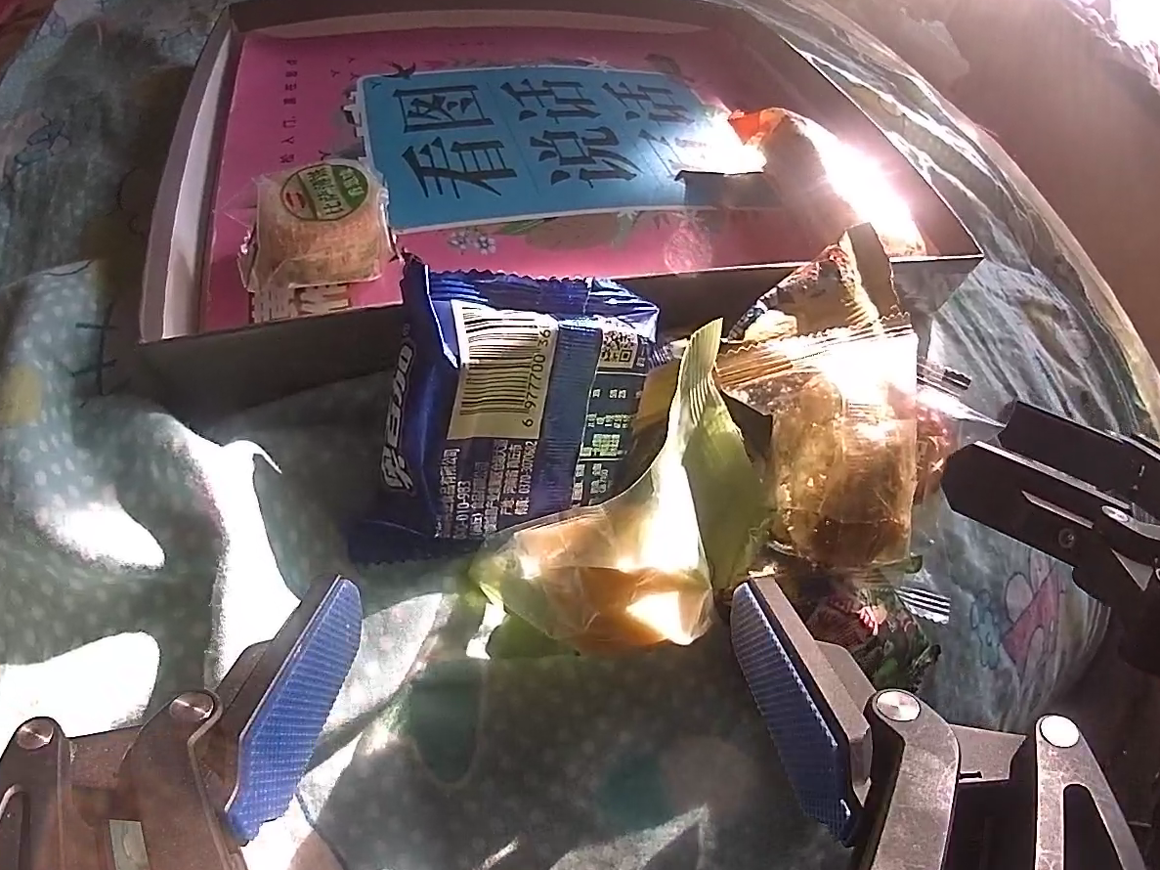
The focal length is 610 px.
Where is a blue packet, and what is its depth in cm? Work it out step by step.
Pixel: (517, 378)
Edges: (482, 539), (534, 279)
Apparent size = sqrt((534 - 482)^2 + (539 - 279)^2) = 265 px
Actual size: about 6.0 cm
Distance = focal length * actual size / apparent size = 610 * 6.0 / 265 = 13.8 cm
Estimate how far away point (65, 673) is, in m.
0.09
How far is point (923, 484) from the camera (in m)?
0.15
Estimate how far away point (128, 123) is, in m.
0.19
